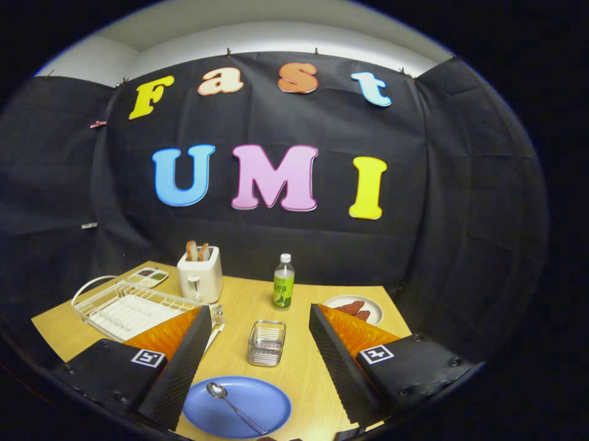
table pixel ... <305, 367>
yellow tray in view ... 0
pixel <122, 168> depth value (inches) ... 29
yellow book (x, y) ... can't see any yellow book
